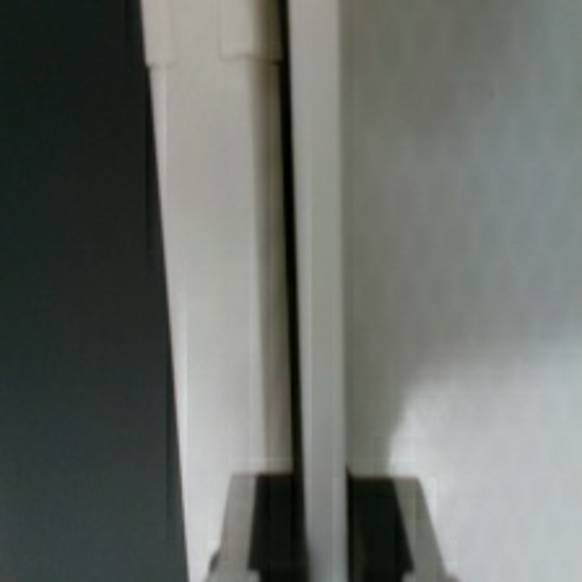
From where the picture was taken, the point at (258, 92) is about 0.082 metres away.
The point at (250, 336) and the point at (144, 365) differ in depth, and the closer of them is the point at (250, 336).
Ranking the point at (219, 341) and the point at (94, 546) by depth, the farther comes out as the point at (94, 546).
The camera is separated from the point at (281, 352) by 0.090 metres.
